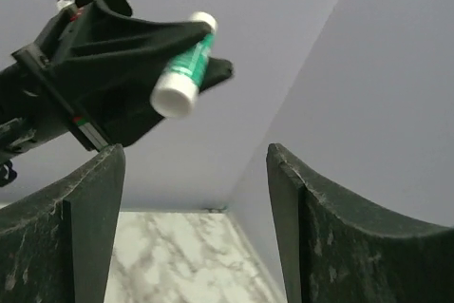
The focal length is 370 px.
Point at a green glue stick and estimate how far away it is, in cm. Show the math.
Pixel: (174, 96)
Edge pixels: (171, 59), (205, 73)
Apparent size = √((205 − 171)² + (73 − 59)²) = 37 px
Physical size ≈ 1.8 cm
Distance from the camera = focal length × physical size / apparent size = 370 × 1.8 / 37 = 18.0 cm
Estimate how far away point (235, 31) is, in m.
0.750
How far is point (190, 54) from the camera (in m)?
0.190
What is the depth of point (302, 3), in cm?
78.2
